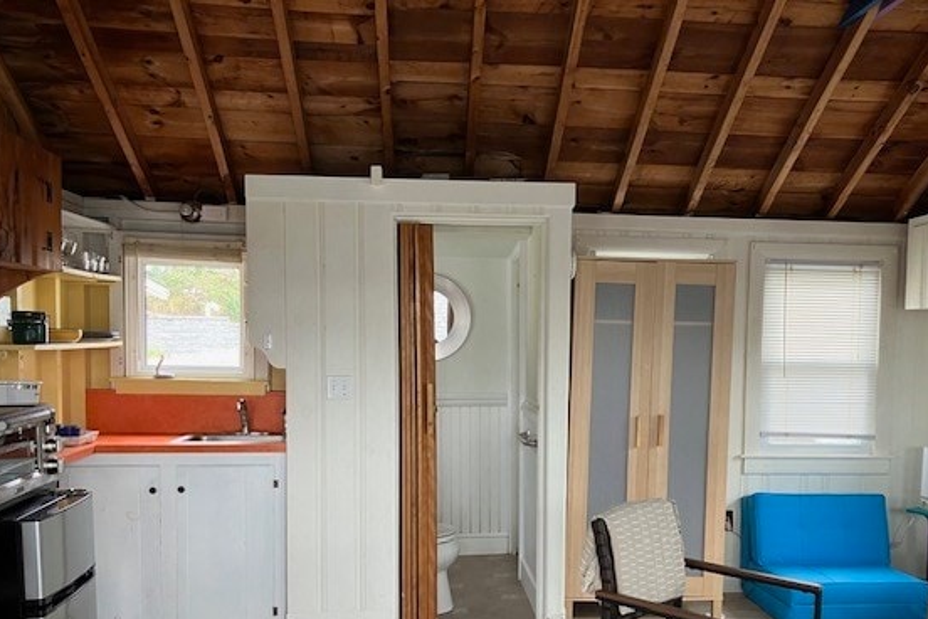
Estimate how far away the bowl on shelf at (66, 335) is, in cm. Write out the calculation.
Edge pixels: (49, 335), (83, 335)
Physical size ≈ 15.2 cm
Size in pixels = 83 − 49 = 34 px
Focal length ≈ 860 px
Distance = focal length × physical size ÷ size in pixels = 860 × 15.2 ÷ 34 = 384.5 cm
